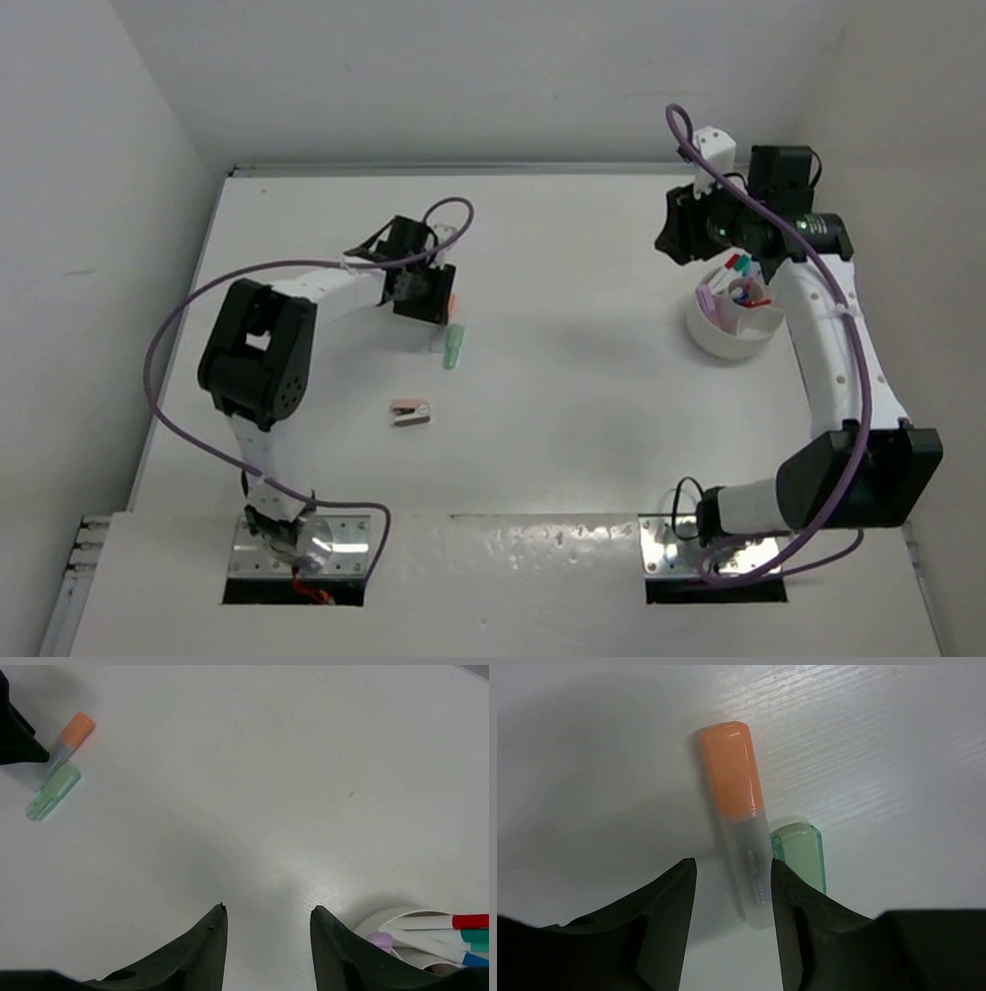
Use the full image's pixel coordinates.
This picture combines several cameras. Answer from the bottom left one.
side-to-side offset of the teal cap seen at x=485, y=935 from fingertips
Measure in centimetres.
Estimate: 18.7 cm right.
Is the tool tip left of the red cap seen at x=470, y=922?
Yes
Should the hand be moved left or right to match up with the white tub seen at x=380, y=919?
I'm going with right.
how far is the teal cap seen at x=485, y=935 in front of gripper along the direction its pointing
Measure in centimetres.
Estimated 5.8 cm.
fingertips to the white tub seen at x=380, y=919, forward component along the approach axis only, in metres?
The white tub seen at x=380, y=919 is 0.095 m ahead.
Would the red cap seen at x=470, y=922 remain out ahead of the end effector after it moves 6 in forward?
No
